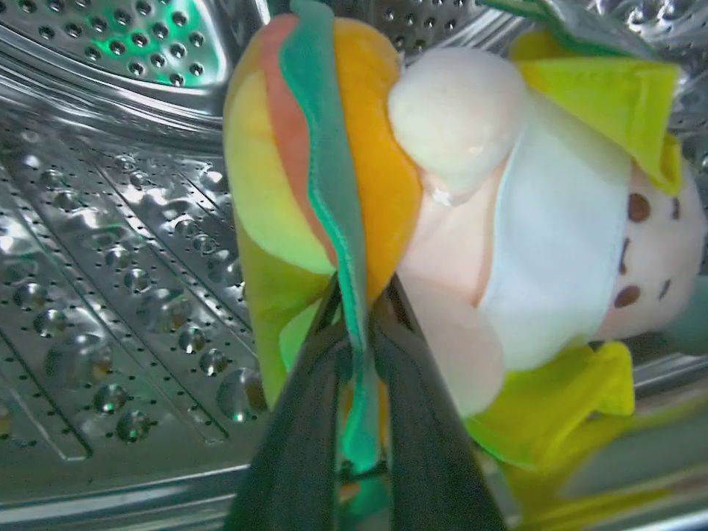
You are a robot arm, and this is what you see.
I'm wondering how far point x=386, y=209 is from the plush toy located at x=552, y=221. Report lengths in m. -> 0.048 m
Say how far point x=496, y=299 is from point x=436, y=293. Report lengths in m. -> 0.018 m
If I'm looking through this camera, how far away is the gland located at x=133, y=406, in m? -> No gland in view, so I can't say.
